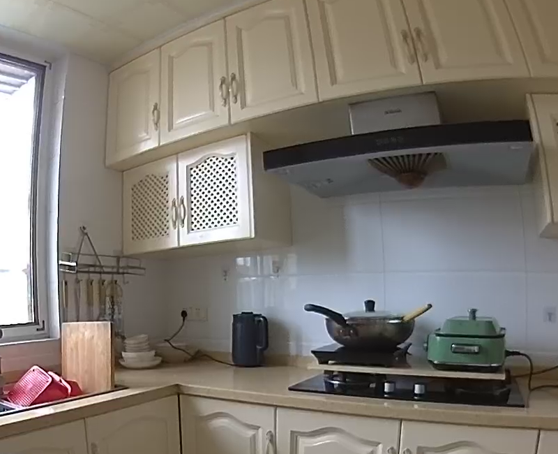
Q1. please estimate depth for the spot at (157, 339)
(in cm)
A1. About 217.9 cm from the camera.

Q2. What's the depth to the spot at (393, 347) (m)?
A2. Depth: 1.478 m.

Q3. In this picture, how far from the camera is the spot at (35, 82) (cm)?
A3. Maybe 189.1 cm.

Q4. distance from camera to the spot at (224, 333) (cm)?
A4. Depth: 216.6 cm.

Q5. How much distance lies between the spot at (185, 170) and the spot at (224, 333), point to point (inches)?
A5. approx 33.3 in

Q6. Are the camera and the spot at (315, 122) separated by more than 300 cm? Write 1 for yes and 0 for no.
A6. 0

